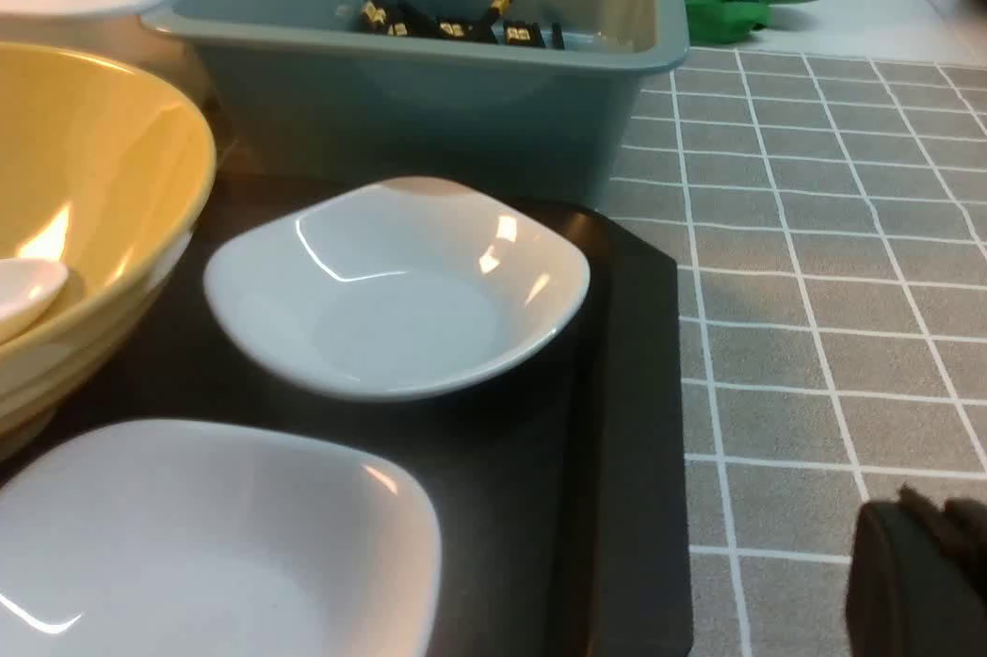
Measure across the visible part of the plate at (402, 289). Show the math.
Actual span ≈ 13.9 cm
Edges: (242, 350), (556, 234)
Span in pixels = √((556 - 242)² + (350 - 234)²) = 335 px
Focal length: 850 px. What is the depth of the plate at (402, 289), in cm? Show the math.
Depth = focal length · actual span / span in pixels = 850 · 13.9 / 335 = 35.3 cm
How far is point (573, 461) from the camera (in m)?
0.30
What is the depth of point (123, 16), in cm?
39.5
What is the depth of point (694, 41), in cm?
70.9
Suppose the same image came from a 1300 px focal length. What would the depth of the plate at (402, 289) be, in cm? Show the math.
Depth = focal length · actual span / span in pixels = 1300 · 13.9 / 335 = 53.9 cm
